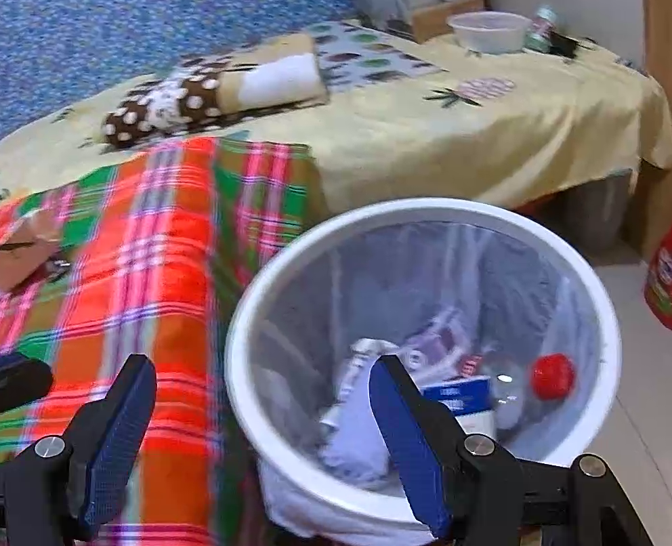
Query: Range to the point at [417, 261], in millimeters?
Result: 347
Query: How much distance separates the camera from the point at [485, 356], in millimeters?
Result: 300
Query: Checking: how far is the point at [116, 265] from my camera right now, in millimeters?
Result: 320
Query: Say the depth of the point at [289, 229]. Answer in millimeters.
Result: 522
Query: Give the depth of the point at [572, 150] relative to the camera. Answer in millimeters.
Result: 657
